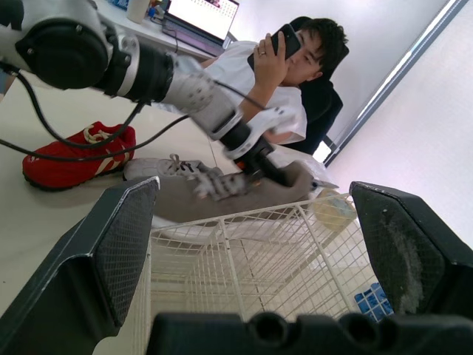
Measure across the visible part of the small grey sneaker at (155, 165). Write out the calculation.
Real size ≈ 12.2 cm
Edges: (124, 168), (202, 163)
Size in pixels = sqrt((202 - 124)^2 + (168 - 163)^2) = 78 px
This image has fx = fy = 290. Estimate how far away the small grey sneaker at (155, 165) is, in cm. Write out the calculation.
Distance from the camera = focal length * real size / size in pixels = 290 * 12.2 / 78 = 45.4 cm
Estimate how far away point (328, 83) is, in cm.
108.6
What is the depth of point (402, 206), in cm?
7.2
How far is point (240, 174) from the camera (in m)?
0.415
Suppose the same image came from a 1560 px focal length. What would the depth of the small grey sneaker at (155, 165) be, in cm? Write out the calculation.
Distance from the camera = focal length * real size / size in pixels = 1560 * 12.2 / 78 = 244.0 cm
